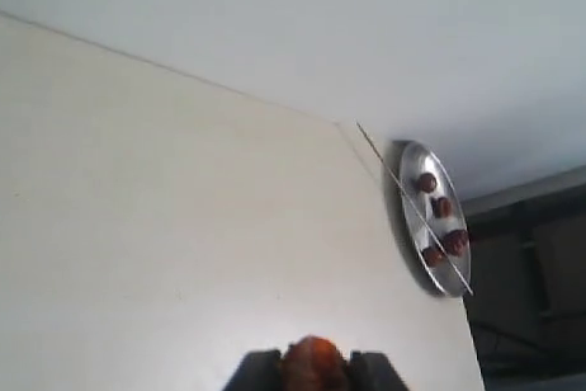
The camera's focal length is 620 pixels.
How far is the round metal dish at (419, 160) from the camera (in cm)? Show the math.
True size ≈ 20.1 cm
Opposite edges: (415, 142), (453, 295)
Size in pixels = √((453 - 415)² + (295 - 142)²) = 158 px
Distance = focal length × true size / size in pixels = 620 × 20.1 / 158 = 78.9 cm
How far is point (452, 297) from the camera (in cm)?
77.6
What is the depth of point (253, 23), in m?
0.423
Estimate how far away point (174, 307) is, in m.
0.398
